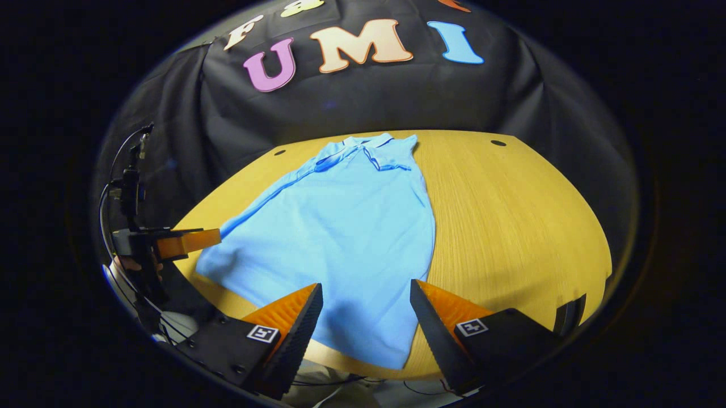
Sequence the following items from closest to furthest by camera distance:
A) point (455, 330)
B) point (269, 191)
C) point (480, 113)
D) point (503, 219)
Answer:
point (455, 330) → point (503, 219) → point (269, 191) → point (480, 113)

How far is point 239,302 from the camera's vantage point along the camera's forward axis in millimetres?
159

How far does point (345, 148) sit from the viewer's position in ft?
1.651

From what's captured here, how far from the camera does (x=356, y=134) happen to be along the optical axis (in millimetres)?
684

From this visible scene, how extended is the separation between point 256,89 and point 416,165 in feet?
2.627

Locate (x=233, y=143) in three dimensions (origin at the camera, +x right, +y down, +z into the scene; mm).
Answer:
(-649, -369, 682)

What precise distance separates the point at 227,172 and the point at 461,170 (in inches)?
42.16

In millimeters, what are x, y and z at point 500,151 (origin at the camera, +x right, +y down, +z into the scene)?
(392, -185, 387)

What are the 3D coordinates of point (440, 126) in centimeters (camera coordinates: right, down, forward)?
(30.1, -36.7, 60.0)

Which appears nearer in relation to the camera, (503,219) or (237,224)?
(503,219)

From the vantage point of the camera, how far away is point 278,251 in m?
0.231

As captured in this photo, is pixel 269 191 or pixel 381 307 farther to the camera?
pixel 269 191

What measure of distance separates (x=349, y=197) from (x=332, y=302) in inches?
7.80

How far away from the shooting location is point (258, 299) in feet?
0.543

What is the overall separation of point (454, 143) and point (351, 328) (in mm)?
559

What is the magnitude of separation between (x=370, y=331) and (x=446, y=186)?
0.891 ft

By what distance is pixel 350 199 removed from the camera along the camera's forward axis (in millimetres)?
305

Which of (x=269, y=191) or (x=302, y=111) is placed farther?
(x=302, y=111)

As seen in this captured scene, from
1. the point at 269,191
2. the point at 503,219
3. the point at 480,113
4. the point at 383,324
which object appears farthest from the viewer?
the point at 480,113

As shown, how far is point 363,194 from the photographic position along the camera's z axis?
311 mm

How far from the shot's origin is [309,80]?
0.532 m

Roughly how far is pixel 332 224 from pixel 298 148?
52.5 cm

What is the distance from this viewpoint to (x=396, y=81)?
503mm
